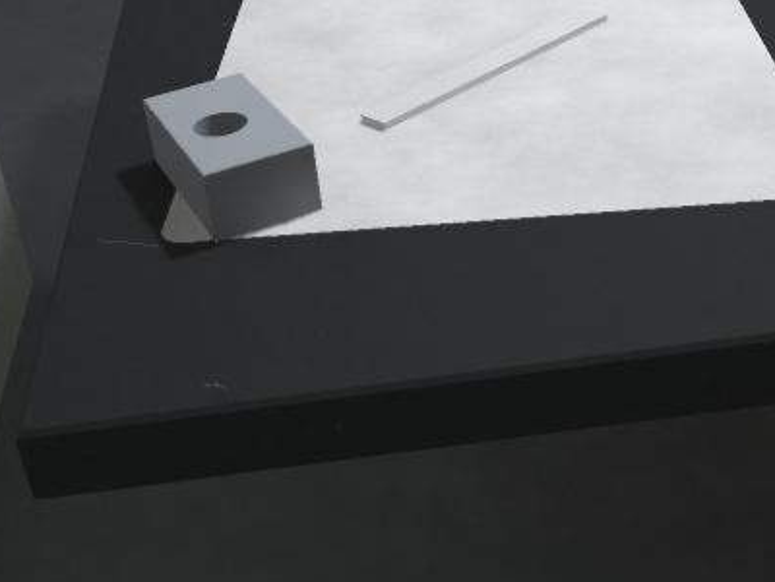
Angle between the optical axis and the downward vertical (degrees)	57
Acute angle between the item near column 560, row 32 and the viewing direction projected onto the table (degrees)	51
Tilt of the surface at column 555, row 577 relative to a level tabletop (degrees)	0
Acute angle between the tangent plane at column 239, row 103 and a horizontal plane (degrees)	2
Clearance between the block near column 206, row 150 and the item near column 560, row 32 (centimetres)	4.6
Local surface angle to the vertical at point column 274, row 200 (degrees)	0
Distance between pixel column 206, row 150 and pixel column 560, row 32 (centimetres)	21.8
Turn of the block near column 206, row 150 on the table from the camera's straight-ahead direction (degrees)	21
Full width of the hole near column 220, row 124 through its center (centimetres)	2.3
